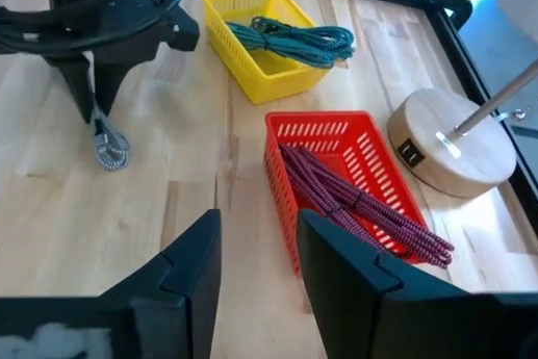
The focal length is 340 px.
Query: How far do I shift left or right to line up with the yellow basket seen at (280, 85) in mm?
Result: Right 39 mm
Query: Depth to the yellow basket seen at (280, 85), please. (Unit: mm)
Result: 368 mm
